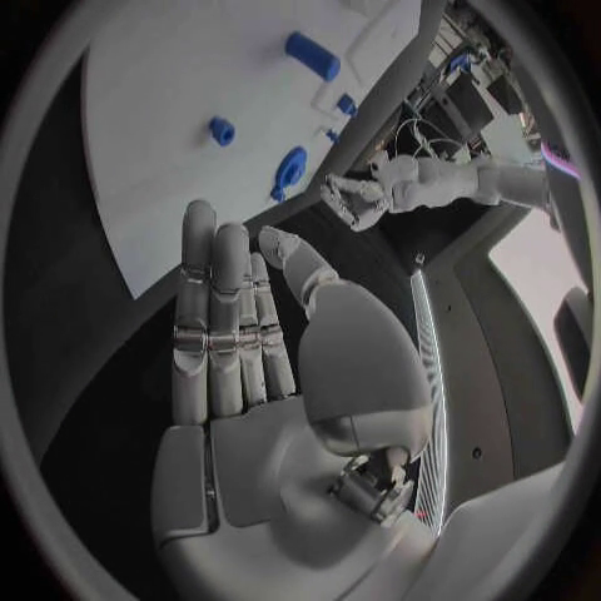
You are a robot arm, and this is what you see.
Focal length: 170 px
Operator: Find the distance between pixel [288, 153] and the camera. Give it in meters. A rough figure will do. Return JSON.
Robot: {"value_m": 0.21}
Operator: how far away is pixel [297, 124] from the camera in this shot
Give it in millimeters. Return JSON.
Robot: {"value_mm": 168}
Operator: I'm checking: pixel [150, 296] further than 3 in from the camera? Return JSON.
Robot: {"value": true}
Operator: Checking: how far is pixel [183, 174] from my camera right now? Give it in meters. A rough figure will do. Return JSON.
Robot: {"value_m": 0.10}
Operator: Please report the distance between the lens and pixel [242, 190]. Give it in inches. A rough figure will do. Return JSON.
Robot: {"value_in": 7}
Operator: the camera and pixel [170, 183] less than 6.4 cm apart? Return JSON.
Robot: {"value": false}
